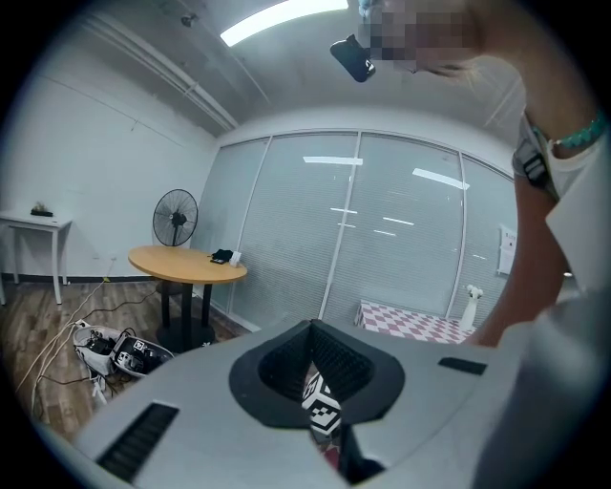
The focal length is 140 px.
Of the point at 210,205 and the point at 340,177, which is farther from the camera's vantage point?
the point at 210,205

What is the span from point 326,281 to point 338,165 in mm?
1100

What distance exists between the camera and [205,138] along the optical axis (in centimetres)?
178.0

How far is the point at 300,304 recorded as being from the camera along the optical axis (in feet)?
4.242

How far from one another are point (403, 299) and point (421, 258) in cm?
37.0

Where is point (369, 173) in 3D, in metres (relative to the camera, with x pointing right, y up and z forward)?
(0.567, 0.678, 1.186)

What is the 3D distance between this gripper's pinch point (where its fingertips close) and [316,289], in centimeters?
119.4

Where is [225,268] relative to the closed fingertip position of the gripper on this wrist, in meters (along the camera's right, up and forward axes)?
(-0.683, -0.126, 0.971)

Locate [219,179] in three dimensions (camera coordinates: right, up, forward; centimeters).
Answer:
(-131.6, 100.4, 182.0)

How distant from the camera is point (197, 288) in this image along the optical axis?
5.933ft

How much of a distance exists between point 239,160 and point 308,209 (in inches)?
52.77

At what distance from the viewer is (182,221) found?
5.288 feet

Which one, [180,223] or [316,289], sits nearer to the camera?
[316,289]

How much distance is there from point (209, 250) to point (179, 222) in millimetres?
600

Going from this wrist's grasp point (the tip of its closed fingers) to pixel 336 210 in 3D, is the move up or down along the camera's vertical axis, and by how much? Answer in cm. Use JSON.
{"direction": "up", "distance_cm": 37.8}

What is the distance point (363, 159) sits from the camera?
3.974 feet

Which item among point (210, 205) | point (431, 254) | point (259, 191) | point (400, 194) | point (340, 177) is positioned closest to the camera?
point (431, 254)

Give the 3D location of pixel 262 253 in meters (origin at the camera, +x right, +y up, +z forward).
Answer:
(-0.482, -0.070, 1.464)

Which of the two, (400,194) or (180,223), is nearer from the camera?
(400,194)

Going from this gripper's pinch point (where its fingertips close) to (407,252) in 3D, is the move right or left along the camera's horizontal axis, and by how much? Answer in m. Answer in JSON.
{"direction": "right", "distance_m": 0.802}

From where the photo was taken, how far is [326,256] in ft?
4.103

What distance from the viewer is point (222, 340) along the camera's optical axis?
1.135m

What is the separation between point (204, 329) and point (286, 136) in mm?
2373

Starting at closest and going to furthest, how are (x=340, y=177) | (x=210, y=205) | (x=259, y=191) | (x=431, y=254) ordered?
(x=431, y=254) < (x=340, y=177) < (x=259, y=191) < (x=210, y=205)

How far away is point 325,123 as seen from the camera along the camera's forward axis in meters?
1.365

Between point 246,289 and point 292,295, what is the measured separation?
56.6 cm

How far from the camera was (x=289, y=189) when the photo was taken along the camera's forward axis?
1.419 m
